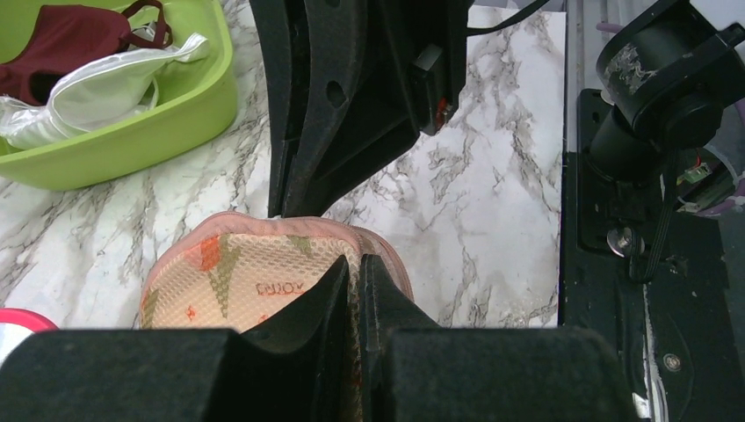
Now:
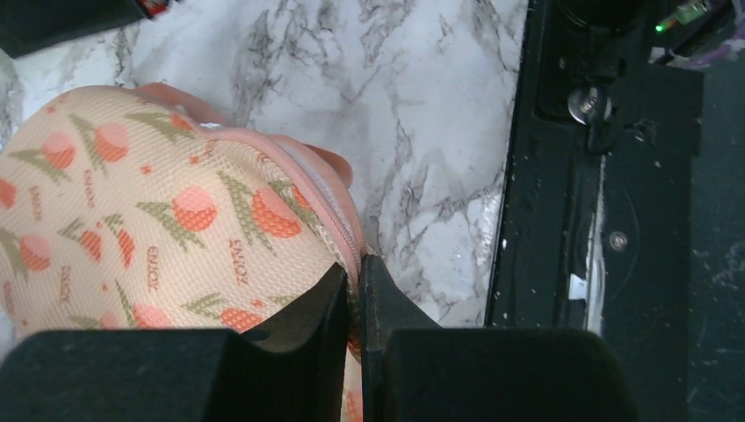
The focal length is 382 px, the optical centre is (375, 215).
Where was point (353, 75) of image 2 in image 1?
[425, 209]
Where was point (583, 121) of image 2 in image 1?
[622, 254]
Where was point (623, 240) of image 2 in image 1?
[676, 362]
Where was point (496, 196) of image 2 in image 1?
[553, 315]
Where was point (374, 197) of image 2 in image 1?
[445, 311]
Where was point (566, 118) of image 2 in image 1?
[606, 251]
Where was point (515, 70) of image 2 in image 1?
[558, 211]
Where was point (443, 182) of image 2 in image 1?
[505, 300]
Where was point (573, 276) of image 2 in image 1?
[634, 395]
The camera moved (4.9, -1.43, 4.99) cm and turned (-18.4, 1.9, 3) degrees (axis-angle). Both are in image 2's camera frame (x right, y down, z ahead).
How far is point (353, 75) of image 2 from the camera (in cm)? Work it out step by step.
Match in image 1: (425, 209)
Lens distortion: small
Without the rotation = (425, 209) rotated by (18.4, -1.9, -3) degrees = (411, 79)
Parallax in x = 411 - 353 = 58 px
Pixels from centre = 411 - 375 = 36 px
Depth = (focal length × move right - pixels from centre × move ahead) / parallax = (382 × 4.9 - 36 × 4.99) / 58 = (1871.8 - 179.64) / 58 = 1692.16 / 58 = 29.2 cm
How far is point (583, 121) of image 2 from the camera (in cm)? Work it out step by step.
Match in image 1: (622, 254)
Lens distortion: small
Without the rotation = (622, 254) rotated by (18.4, -1.9, -3) degrees = (609, 117)
Parallax in x = 609 - 583 = 26 px
Pixels from centre = 609 - 375 = 234 px
Depth = (focal length × move right - pixels from centre × move ahead) / parallax = (382 × 4.9 - 234 × 4.99) / 26 = (1871.8 - 1167.66) / 26 = 704.14 / 26 = 27.1 cm
